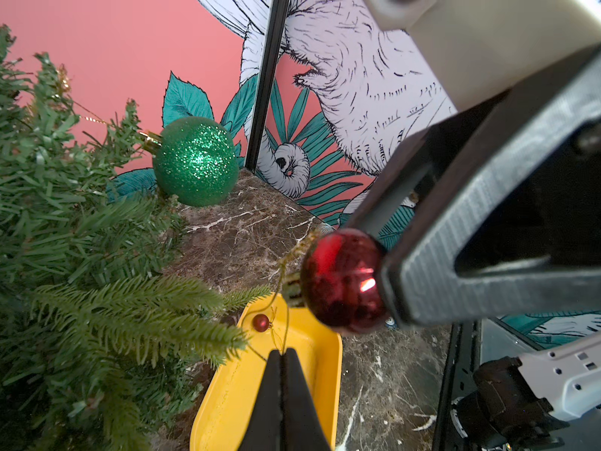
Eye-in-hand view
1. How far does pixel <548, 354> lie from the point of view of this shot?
338 millimeters.
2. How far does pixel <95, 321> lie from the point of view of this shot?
129 millimeters.
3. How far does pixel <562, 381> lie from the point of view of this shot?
317 millimeters.
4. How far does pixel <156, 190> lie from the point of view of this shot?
165 millimeters.
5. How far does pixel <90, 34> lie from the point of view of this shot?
392 millimeters.
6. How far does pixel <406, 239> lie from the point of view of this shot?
58 millimeters.
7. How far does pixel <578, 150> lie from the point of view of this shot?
65 millimeters.
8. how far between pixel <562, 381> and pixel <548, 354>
28 millimeters.
